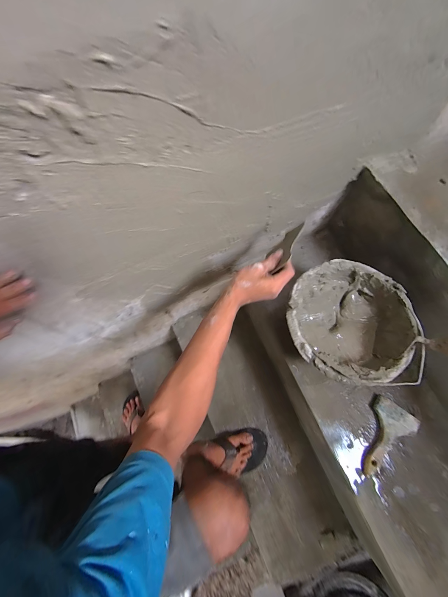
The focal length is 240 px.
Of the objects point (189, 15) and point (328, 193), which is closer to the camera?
point (189, 15)

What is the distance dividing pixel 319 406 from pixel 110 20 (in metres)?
0.712

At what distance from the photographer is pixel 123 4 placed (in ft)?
0.598

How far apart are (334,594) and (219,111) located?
7.615 ft

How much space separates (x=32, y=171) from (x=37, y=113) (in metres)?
0.069

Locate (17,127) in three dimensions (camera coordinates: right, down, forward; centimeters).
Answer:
(-19.7, -16.3, 22.6)

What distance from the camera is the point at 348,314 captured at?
1.874 ft

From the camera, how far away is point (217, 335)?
1.379 feet

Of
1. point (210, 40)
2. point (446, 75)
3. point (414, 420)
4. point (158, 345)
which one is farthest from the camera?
point (158, 345)

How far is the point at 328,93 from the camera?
0.325 m

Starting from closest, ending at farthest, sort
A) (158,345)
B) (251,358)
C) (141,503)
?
(141,503)
(251,358)
(158,345)

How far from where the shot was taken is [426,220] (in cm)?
46.2

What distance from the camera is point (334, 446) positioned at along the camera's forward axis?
54.9 cm

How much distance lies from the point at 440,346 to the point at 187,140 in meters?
0.528

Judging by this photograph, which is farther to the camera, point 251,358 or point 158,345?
point 158,345

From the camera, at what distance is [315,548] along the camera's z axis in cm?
69.7

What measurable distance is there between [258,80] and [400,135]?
0.378 metres

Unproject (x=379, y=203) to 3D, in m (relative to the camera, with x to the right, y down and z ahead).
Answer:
(0.332, -0.202, 0.507)

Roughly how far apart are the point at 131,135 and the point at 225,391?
30.68 inches

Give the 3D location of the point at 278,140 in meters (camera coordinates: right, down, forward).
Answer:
(0.082, -0.239, 0.362)

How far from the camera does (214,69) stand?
0.245m

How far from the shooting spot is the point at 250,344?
84.7 centimetres
